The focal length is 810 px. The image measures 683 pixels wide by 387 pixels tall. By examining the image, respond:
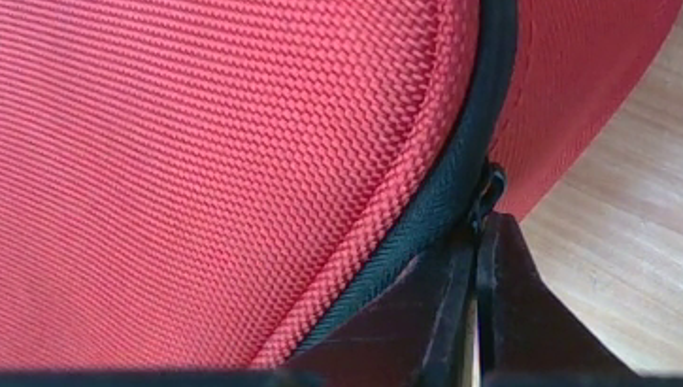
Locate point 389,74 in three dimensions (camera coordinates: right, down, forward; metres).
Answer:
(0.007, -0.016, 0.110)

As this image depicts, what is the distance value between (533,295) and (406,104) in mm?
31

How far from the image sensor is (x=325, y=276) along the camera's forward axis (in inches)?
5.13

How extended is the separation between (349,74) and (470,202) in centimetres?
2.7

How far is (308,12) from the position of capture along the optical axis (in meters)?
0.115

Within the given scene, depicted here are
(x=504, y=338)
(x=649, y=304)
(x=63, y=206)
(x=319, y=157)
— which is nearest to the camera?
(x=504, y=338)

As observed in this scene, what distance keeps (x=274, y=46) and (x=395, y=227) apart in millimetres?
32

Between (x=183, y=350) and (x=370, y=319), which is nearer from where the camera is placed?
(x=370, y=319)

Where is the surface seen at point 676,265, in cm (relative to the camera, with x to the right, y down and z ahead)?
(8.3, 1.9, 19.3)

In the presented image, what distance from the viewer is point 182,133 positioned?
14.2 cm

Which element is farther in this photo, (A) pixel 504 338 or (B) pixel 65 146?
(B) pixel 65 146

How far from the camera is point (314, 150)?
12.2 centimetres

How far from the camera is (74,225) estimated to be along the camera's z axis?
175mm

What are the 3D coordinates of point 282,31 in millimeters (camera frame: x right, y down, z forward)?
(-8, -23, 119)

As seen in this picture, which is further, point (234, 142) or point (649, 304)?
point (649, 304)

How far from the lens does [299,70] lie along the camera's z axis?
120 millimetres

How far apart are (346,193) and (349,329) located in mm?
32

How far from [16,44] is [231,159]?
0.201 feet

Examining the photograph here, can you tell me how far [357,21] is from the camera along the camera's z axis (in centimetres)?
11.0

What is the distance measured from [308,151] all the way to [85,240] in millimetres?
69

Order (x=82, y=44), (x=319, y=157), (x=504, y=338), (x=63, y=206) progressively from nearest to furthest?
(x=504, y=338)
(x=319, y=157)
(x=82, y=44)
(x=63, y=206)

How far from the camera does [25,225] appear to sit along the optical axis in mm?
190

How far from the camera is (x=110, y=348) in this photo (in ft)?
0.602
